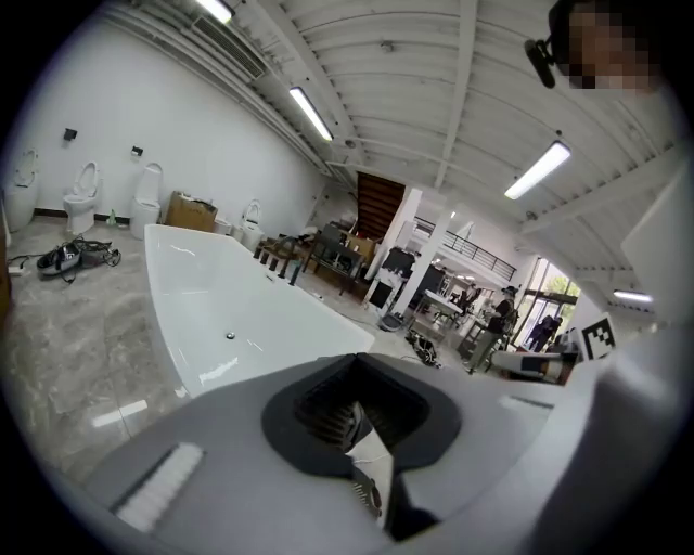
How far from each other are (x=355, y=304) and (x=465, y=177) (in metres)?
2.964

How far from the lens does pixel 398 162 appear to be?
2.798 meters

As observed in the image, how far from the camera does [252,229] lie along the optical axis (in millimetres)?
3005

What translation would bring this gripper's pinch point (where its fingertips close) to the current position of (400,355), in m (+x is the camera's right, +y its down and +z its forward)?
(0.612, 0.917, 1.736)

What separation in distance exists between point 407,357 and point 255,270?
1909 millimetres

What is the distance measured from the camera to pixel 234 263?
106.7cm

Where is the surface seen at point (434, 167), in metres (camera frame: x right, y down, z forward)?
(1.501, -1.946, 2.412)

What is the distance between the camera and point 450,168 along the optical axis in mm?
2209

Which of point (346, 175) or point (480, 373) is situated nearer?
point (480, 373)

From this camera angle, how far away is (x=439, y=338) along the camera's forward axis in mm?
2629

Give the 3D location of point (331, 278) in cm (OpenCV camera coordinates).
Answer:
(-40.2, 4.0, 346.6)

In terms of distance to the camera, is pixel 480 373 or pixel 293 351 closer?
pixel 293 351

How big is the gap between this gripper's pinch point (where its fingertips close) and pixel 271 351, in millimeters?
1006

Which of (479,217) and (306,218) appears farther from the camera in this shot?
(306,218)

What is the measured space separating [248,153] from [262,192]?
891 mm

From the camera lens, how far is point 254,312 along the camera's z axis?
38.00 inches

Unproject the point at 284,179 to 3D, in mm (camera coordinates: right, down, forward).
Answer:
(-1561, -2316, 3415)

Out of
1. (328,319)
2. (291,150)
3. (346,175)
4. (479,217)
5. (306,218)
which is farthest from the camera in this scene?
(306,218)

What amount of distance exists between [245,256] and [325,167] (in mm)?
3836

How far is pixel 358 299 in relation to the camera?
3187 mm

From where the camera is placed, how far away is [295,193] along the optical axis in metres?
3.933

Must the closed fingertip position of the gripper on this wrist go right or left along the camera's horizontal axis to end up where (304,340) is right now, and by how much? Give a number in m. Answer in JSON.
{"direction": "left", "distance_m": 0.265}

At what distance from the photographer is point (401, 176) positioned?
9.624 ft

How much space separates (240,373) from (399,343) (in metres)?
1.981

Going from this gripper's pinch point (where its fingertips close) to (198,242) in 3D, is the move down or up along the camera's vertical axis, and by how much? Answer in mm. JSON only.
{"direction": "up", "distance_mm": 307}

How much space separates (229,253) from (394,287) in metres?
2.333

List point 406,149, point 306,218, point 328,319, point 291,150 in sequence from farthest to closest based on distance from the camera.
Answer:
point 306,218
point 291,150
point 406,149
point 328,319
